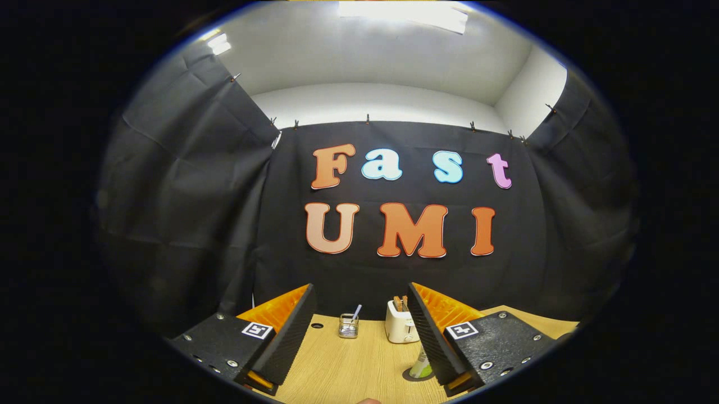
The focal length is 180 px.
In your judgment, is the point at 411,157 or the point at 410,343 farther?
the point at 411,157

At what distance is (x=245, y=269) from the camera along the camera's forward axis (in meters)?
0.74

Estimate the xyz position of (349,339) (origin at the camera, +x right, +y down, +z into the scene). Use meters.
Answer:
(-0.055, 0.548, 0.510)

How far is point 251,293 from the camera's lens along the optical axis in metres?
0.73

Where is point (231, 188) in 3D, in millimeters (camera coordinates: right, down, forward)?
(-668, -117, 742)

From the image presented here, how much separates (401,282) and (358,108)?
2121mm

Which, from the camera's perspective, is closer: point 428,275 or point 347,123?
point 428,275

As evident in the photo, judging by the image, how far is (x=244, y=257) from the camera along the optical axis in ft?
2.49

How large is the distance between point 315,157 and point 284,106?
68.69 inches

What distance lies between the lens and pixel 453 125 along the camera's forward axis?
3.747 ft

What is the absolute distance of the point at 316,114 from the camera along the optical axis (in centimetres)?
188.1

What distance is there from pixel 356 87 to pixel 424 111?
107.6 cm

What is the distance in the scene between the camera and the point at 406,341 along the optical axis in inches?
17.54

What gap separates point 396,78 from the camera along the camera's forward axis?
6.516 ft

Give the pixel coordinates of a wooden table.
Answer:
[337,365]

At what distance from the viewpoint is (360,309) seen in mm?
772

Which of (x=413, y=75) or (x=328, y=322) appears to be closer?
(x=328, y=322)

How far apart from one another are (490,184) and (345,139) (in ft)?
3.23
